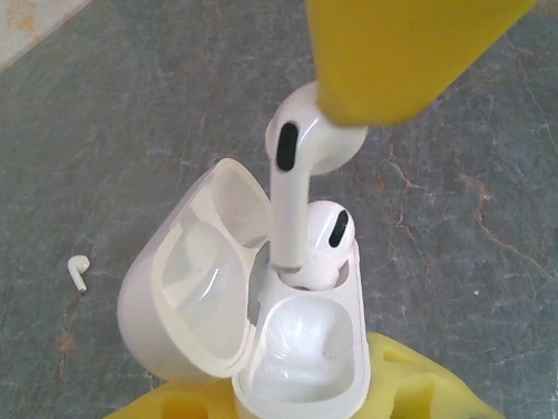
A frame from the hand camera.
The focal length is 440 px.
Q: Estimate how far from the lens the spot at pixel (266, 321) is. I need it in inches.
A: 3.0
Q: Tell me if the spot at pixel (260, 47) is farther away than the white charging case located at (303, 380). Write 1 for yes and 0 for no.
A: 1
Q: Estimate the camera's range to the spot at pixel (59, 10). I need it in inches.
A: 27.0
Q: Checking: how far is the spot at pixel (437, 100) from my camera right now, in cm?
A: 46.1
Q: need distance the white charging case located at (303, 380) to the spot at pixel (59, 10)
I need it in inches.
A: 30.9
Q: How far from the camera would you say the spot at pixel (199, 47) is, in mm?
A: 586
